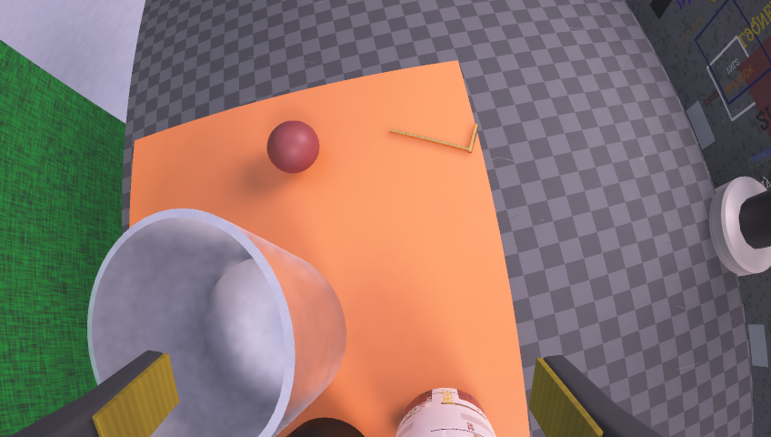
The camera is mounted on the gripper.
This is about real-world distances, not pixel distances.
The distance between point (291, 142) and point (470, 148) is 140 millimeters.
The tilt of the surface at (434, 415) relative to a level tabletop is 90 degrees.
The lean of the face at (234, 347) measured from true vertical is 90 degrees.
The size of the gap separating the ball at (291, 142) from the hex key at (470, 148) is 59 millimeters.
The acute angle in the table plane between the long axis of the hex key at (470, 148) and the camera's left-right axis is 17 degrees.
